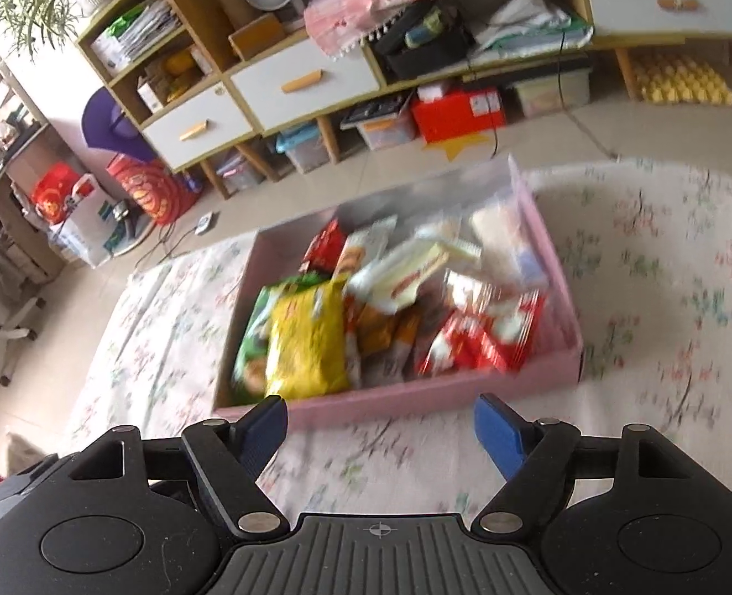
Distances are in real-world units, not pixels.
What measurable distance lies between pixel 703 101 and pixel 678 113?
0.381ft

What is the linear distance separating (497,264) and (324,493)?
19.9cm

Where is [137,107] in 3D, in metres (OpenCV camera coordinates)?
(-0.730, -0.601, 1.065)

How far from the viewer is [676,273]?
237mm

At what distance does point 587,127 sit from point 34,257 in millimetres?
2692

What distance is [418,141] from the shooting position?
1.068m

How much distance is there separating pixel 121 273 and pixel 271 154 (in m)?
0.812

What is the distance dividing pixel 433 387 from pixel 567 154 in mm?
813

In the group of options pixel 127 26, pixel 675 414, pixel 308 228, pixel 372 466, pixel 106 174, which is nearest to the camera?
pixel 675 414

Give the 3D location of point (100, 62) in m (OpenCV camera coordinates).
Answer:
(-0.828, -0.724, 0.926)

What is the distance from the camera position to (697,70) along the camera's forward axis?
0.742 meters

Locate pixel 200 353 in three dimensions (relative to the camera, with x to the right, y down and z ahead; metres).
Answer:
(-0.168, 0.056, 0.393)

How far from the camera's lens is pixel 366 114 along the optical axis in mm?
1018

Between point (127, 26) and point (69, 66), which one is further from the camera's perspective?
point (69, 66)

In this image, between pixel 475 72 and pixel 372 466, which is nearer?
pixel 372 466

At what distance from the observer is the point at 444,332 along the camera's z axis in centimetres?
23.6

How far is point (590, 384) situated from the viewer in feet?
0.740

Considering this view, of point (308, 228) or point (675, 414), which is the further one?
point (308, 228)

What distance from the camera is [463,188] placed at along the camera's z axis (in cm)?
34.7

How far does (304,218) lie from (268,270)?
61mm

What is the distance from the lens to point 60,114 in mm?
1339

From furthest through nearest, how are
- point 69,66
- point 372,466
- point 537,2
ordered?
point 69,66 → point 537,2 → point 372,466

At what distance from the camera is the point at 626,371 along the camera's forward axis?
218 mm
